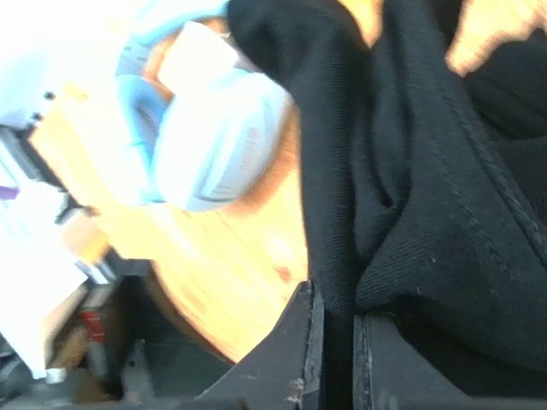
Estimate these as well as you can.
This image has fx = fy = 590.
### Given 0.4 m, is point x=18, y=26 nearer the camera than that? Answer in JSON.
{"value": false}

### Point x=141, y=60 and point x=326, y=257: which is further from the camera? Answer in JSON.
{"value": "point x=141, y=60"}

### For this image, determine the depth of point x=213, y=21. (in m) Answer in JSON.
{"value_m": 0.525}

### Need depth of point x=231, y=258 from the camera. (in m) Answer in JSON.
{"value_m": 0.530}

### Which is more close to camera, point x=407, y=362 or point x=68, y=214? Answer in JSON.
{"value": "point x=407, y=362"}

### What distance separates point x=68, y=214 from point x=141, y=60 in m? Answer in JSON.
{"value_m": 0.310}

